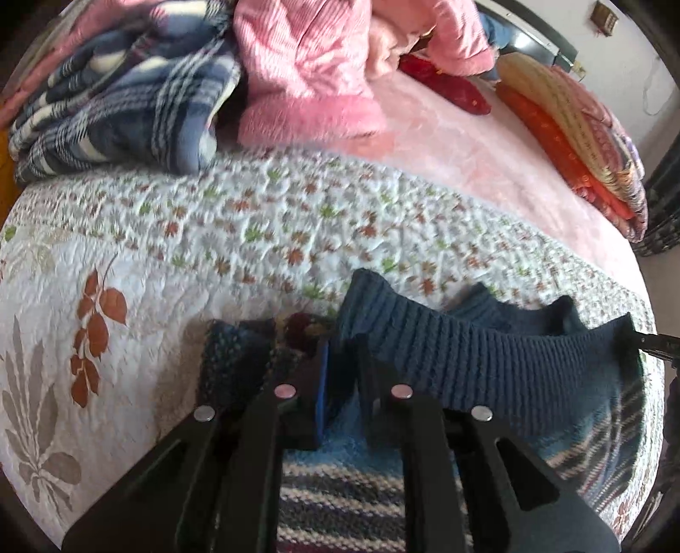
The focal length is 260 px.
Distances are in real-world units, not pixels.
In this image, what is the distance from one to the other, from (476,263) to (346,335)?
149mm

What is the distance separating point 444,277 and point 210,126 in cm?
22.6

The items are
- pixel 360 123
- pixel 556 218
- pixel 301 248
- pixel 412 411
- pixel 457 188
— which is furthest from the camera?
pixel 556 218

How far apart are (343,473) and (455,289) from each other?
152 mm

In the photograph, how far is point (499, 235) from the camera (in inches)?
9.29

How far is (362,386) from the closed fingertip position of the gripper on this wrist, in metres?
0.051

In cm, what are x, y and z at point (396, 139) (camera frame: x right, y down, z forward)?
(6.8, -17.1, 28.2)

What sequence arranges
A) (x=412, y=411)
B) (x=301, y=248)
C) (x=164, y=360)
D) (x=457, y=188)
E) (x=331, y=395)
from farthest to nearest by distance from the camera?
(x=457, y=188), (x=301, y=248), (x=164, y=360), (x=331, y=395), (x=412, y=411)

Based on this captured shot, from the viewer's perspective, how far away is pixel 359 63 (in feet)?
0.742

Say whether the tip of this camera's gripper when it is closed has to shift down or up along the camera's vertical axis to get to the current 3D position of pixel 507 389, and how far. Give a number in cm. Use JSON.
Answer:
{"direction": "down", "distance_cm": 3.4}

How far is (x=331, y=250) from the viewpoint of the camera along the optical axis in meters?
0.182

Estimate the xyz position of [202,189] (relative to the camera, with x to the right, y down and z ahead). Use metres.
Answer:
(-0.114, -0.074, 0.184)

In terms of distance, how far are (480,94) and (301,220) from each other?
61.9cm

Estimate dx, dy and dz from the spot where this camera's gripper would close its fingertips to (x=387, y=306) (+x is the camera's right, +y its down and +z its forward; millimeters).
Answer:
(25, -20, 6)

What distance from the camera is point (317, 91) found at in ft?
0.618

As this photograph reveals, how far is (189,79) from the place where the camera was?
5.13 inches

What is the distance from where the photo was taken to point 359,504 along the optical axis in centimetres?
9.0

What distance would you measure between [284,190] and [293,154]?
0.179ft

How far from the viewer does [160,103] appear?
5.01 inches

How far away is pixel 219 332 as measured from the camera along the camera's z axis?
12.0cm

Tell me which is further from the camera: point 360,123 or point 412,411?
point 360,123

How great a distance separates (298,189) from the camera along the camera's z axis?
0.664ft

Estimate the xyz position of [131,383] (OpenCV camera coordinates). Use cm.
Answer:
(-12.8, 6.3, 11.1)

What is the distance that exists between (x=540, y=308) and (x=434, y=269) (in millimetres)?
134

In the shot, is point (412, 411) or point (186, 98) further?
point (186, 98)

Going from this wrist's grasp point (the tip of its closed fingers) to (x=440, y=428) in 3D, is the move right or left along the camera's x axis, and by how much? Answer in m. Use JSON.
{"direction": "right", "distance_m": 0.026}

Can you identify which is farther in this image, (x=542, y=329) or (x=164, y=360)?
(x=542, y=329)
